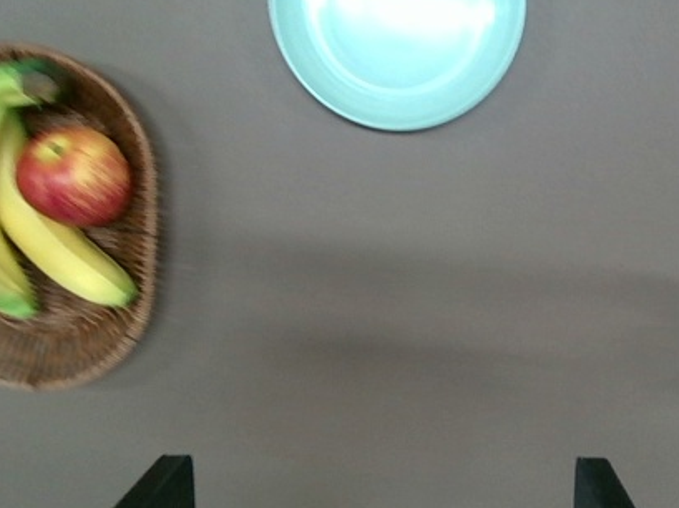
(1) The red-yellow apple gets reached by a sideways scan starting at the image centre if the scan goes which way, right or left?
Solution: left
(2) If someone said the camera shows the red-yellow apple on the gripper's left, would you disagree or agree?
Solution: agree
